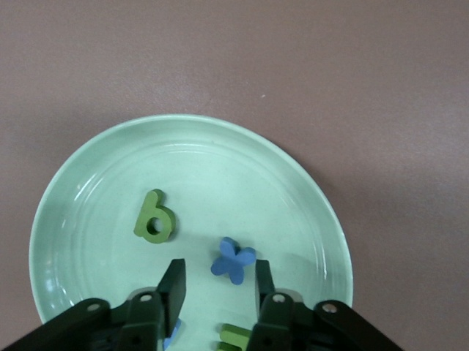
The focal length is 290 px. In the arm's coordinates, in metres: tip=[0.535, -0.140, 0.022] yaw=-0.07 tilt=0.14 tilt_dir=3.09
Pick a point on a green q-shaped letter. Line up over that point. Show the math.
Green q-shaped letter: at (152, 211)
Going straight down, the gripper lands at: (224, 273)
Gap right in the picture ~ -0.047 m
Gap up in the picture ~ 0.040 m
Picture right, in the arm's axes = (cos(yaw), sin(yaw)) = (cos(-0.07), sin(-0.07)) = (0.998, -0.070)
Picture up, in the arm's axes = (-sin(yaw), cos(yaw)) = (0.070, 0.998)
Move = gap right * picture right + gap up * picture up = -0.047 * (0.998, -0.070) + 0.040 * (0.070, 0.998) = (-0.044, 0.043) m
Target = tip + move = (0.535, -0.140) + (-0.044, 0.043) = (0.491, -0.097) m
Length of the move = sqrt((-0.044)**2 + 0.043**2) = 0.062 m
Lined up before moving (within 0.02 m)? 0.062 >= 0.02, so no
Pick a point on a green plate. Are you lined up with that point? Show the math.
Green plate: at (230, 184)
Going straight down, the gripper lands at: (224, 273)
Gap right in the picture ~ 0.005 m
Gap up in the picture ~ 0.056 m
Picture right, in the arm's axes = (cos(yaw), sin(yaw)) = (cos(-0.07), sin(-0.07)) = (0.998, -0.070)
Picture up, in the arm's axes = (-sin(yaw), cos(yaw)) = (0.070, 0.998)
Move = gap right * picture right + gap up * picture up = 0.005 * (0.998, -0.070) + 0.056 * (0.070, 0.998) = (0.009, 0.056) m
Target = tip + move = (0.535, -0.140) + (0.009, 0.056) = (0.544, -0.084) m
Length of the move = sqrt(0.009**2 + 0.056**2) = 0.057 m
Lined up (within 0.02 m)? 0.057 >= 0.02, so no
